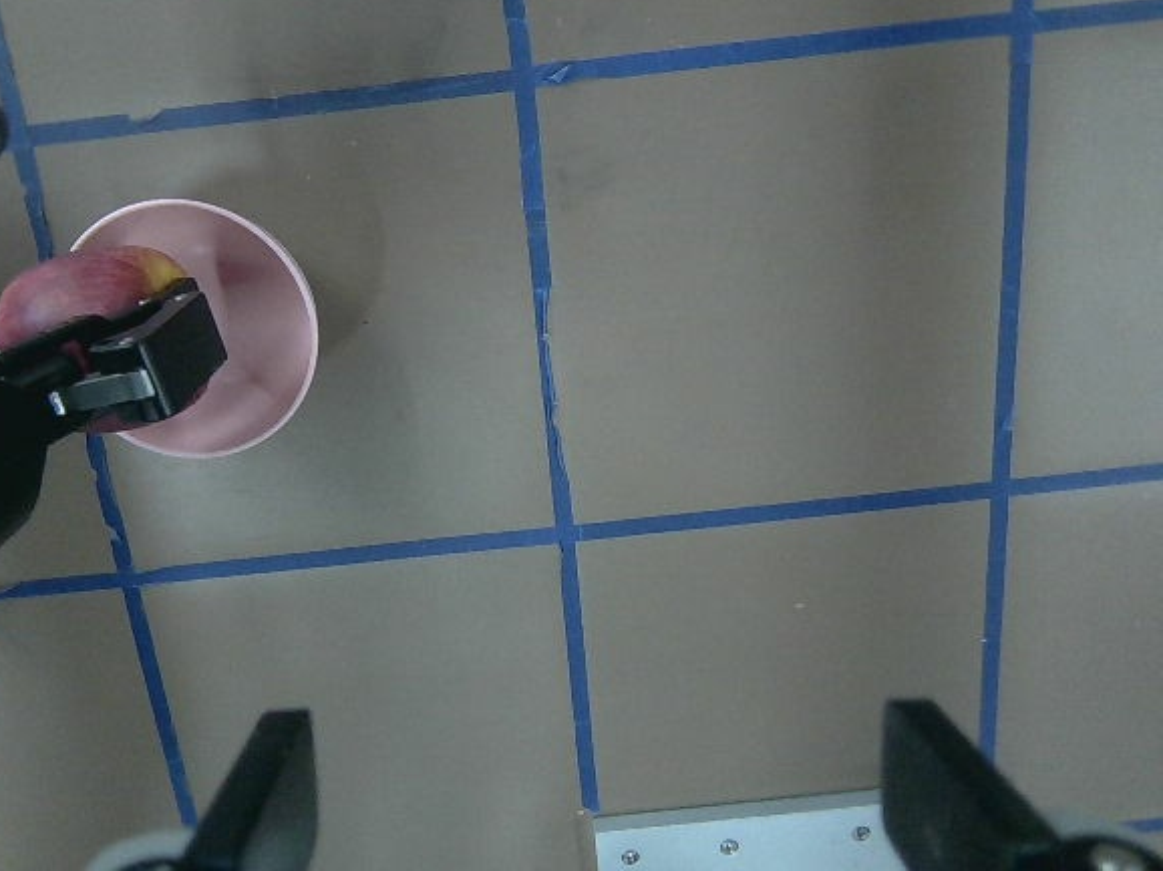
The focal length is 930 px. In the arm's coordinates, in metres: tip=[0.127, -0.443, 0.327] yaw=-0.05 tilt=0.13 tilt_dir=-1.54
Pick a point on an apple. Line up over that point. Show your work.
Apple: at (105, 282)
Spot straight below the gripper: (544, 358)
Gap right in the image ~ -0.171 m
Gap up in the image ~ 0.056 m
Image right, in the arm's axes = (cos(yaw), sin(yaw)) = (cos(-0.05), sin(-0.05)) = (0.999, -0.050)
Image up, in the arm's axes = (-sin(yaw), cos(yaw)) = (0.050, 0.999)
Move = gap right * image right + gap up * image up = -0.171 * (0.999, -0.050) + 0.056 * (0.050, 0.999) = (-0.168, 0.064) m
Target = tip + move = (0.127, -0.443) + (-0.168, 0.064) = (-0.041, -0.379) m
Distance to move = sqrt((-0.168)**2 + 0.064**2) = 0.180 m
Lined up already (within 0.02 m)? 0.180 >= 0.02, so no
